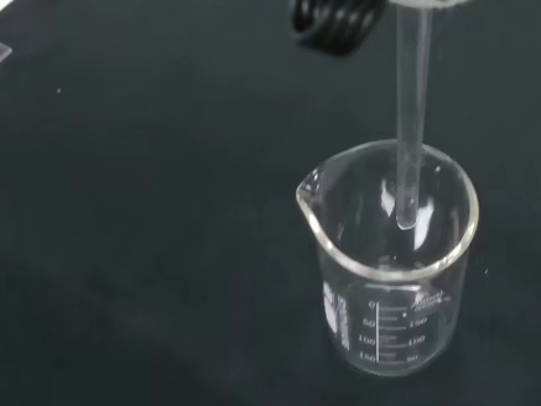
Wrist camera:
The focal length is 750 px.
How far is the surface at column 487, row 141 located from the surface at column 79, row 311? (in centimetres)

Around 25.1 cm

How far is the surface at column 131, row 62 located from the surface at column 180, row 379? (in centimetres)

Around 23.7 cm

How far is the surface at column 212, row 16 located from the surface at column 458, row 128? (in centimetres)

Around 20.0 cm

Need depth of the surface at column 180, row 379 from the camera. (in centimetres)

Around 38.0 cm

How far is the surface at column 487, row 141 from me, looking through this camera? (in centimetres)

Around 44.6 cm

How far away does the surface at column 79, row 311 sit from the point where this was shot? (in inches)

Around 16.1 in

